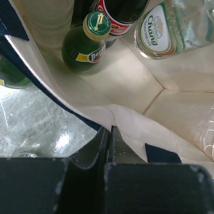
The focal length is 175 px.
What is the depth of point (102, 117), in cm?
14.6
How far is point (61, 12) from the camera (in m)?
0.205
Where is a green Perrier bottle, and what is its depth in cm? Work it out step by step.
Pixel: (85, 42)
Edge pixels: (75, 27), (101, 57)
Span in the image = √((101 - 75)² + (57 - 27)²) = 40 px
True span ≈ 5.3 cm
Depth = focal length × true span / span in the image = 175 × 5.3 / 40 = 23.2 cm
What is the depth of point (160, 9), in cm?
18.1
